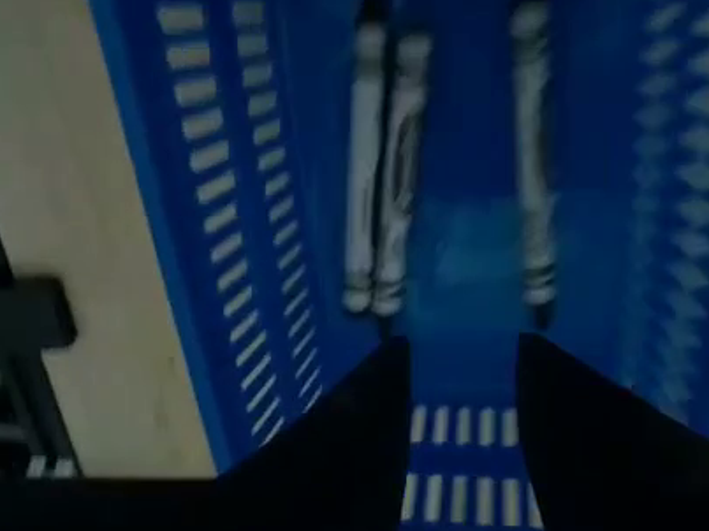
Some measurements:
The gripper-frame move from the fingertips to the blue basket near (224, 11) is 2.0 in left, 2.4 in up and 1.6 in forward.
